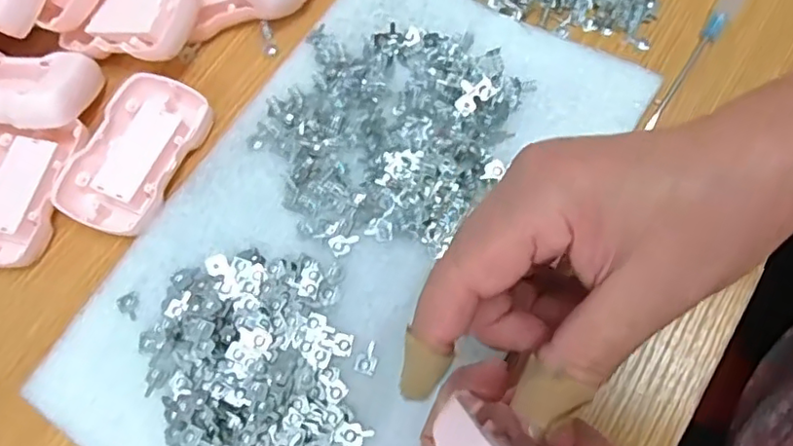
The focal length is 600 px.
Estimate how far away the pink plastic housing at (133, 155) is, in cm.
31.9
